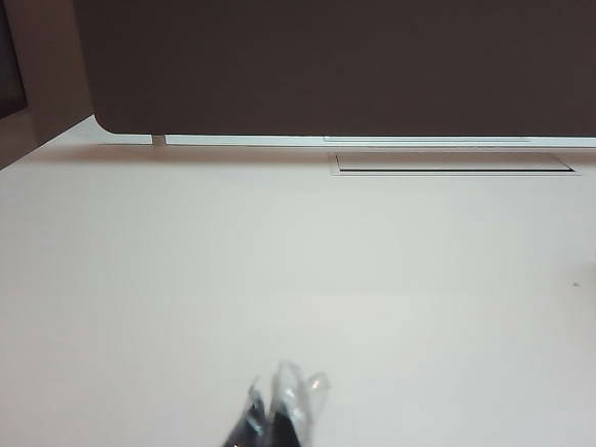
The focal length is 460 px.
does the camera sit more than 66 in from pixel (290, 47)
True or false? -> False.
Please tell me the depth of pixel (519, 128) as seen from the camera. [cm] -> Around 81.7 cm.
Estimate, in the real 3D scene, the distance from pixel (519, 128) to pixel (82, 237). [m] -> roughly 0.716 m
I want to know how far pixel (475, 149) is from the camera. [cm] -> Pixel (475, 149) sits about 83.4 cm away.
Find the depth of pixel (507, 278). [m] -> It's roughly 0.445 m from the lens.
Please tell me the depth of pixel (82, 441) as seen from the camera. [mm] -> Roughly 283 mm from the viewpoint.
